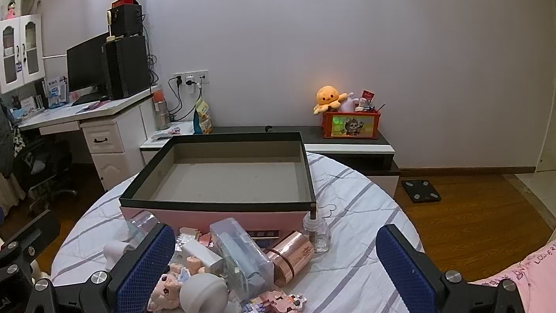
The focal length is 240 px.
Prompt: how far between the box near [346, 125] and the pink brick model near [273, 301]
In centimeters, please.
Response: About 125.0 centimeters, straight-line.

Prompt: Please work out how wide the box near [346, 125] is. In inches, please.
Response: Looks like 5.9 inches.

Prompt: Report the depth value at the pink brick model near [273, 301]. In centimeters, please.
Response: 20.7 centimeters or so.

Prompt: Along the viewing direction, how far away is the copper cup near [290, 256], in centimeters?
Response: It's roughly 24.3 centimeters from the lens.

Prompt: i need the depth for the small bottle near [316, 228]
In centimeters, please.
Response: The camera is 26.9 centimeters from the small bottle near [316, 228].

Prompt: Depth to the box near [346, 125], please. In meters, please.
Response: Depth: 1.337 meters.

